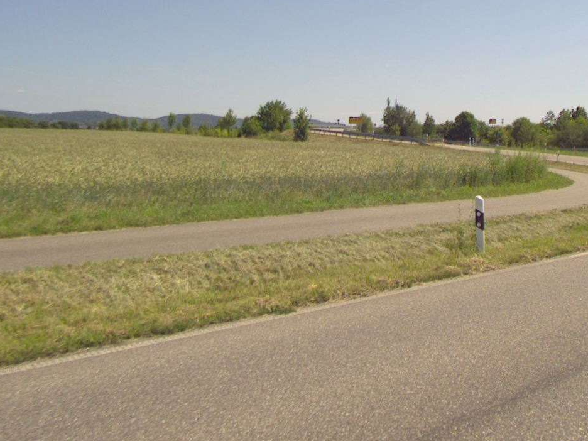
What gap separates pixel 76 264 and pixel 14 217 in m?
4.59

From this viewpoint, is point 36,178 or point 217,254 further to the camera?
point 36,178

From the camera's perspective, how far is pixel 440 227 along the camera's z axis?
1224 cm

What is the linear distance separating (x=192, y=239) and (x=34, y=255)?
8.12 feet

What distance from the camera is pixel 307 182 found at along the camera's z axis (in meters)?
17.0

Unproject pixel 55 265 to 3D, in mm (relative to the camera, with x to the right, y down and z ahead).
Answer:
(-2988, 524, 8311)

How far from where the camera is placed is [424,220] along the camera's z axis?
1350 centimetres

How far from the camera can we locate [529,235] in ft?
42.8

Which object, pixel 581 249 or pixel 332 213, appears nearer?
pixel 581 249

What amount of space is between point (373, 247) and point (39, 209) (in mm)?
6848

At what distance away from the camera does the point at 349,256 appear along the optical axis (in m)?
10.0

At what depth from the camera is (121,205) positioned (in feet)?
46.2

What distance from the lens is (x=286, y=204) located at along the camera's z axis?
15134 mm

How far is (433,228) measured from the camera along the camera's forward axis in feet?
39.7

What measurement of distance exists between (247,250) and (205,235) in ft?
6.19

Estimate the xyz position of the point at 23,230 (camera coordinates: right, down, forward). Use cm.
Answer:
(-457, 13, 1118)

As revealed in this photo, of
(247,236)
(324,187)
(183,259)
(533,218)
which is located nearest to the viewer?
(183,259)

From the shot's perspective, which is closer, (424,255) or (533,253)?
(533,253)

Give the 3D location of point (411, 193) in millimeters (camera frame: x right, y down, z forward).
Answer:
(3407, -737, 17865)

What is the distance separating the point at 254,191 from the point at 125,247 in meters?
6.24

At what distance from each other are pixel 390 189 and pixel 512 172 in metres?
7.57

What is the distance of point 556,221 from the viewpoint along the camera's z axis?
14.6m

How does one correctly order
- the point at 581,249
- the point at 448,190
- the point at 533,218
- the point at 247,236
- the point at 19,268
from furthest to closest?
the point at 448,190 → the point at 533,218 → the point at 247,236 → the point at 581,249 → the point at 19,268
